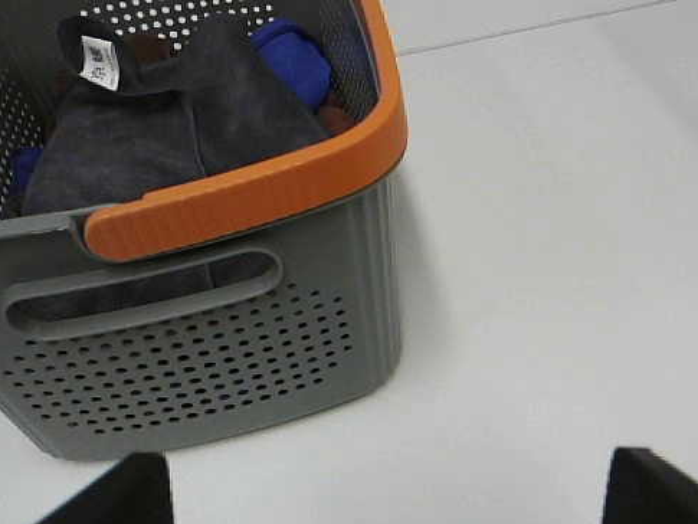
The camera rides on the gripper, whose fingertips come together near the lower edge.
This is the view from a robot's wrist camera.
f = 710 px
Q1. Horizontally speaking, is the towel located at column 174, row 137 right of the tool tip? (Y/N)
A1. N

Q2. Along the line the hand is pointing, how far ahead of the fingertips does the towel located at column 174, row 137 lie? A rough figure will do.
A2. Estimated 16 inches.

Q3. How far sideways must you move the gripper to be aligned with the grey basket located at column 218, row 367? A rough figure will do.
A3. Best guess: 3 inches to the left.

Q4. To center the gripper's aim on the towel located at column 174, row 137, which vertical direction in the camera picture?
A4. Should be up.

